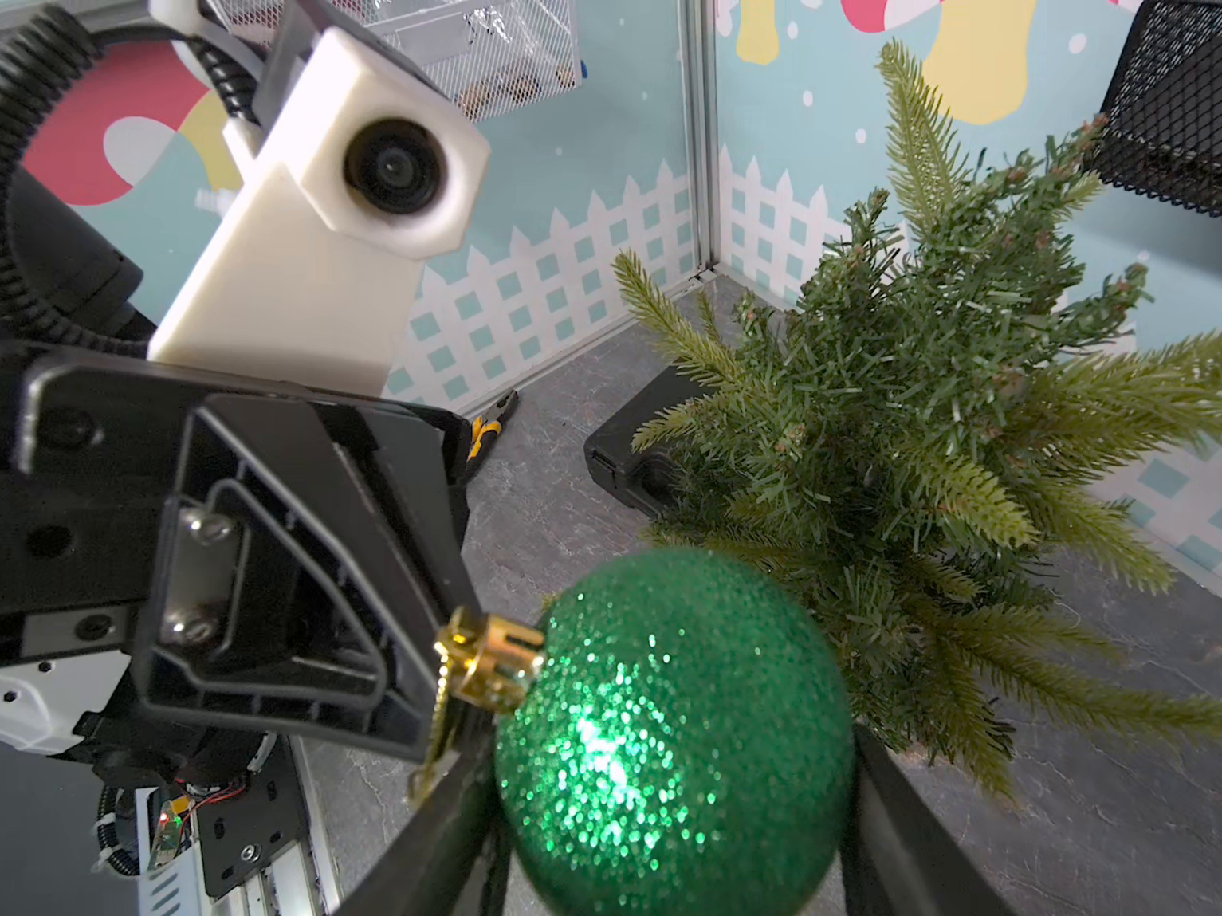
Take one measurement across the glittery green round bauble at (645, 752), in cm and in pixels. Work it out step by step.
Real size ≈ 5.1 cm
Opposite edges: (497, 752), (852, 752)
Size in the image = 852 - 497 = 355 px
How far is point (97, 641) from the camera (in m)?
0.112
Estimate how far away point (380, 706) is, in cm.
10.8
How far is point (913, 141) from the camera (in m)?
0.255
